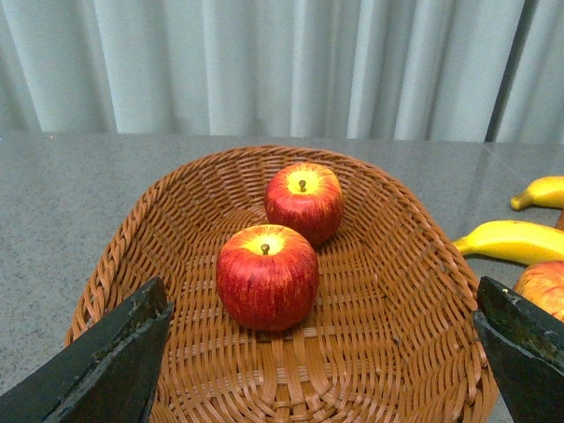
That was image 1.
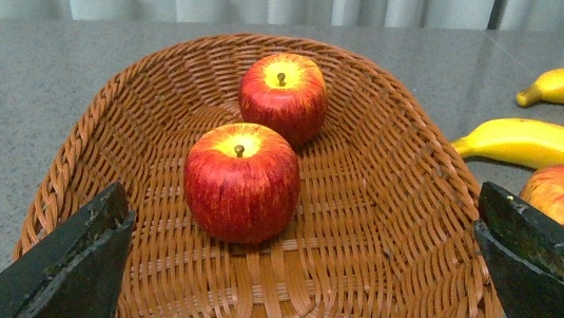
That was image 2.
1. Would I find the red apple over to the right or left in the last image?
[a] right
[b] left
[a]
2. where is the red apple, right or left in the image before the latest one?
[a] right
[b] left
[a]
